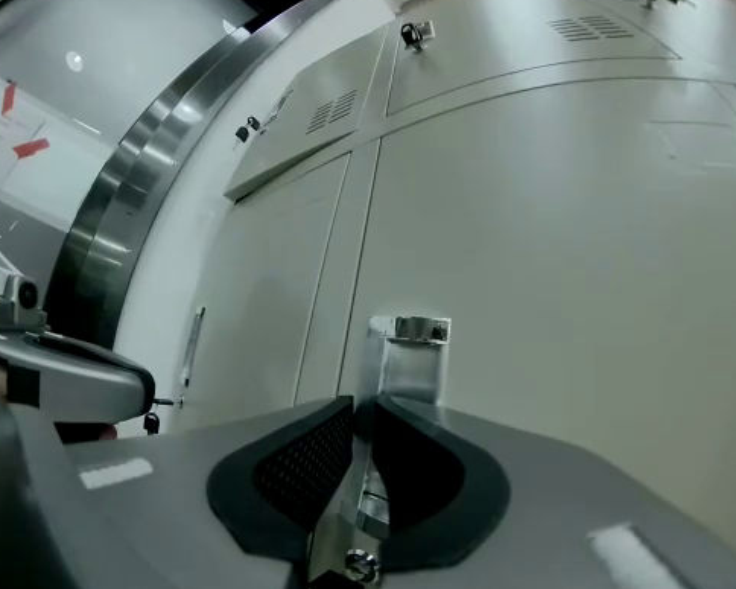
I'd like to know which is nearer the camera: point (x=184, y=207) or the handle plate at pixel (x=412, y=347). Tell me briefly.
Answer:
Looks like the handle plate at pixel (x=412, y=347).
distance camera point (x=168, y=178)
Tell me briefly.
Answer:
Depth: 28.2 centimeters.
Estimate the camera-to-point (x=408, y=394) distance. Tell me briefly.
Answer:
11.3 centimeters.
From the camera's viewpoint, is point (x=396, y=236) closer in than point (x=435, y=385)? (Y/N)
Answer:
N
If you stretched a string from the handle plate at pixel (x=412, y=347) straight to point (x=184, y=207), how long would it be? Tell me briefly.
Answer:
About 43.0 centimeters apart.
